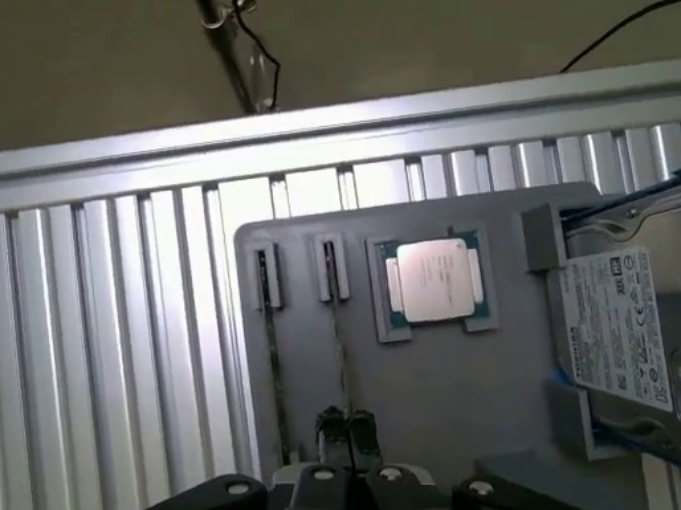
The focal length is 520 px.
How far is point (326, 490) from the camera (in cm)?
9.9
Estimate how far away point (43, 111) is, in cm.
122.9
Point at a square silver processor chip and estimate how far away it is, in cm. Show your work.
Location: (433, 266)
Edge pixels: (427, 242), (436, 319)
Size in the image = √((436 - 427)² + (319 - 242)²) = 78 px
Actual size ≈ 4.1 cm
Depth = focal length · actual size / size in the image = 520 · 4.1 / 78 = 27.3 cm
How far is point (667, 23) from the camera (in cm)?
117.0
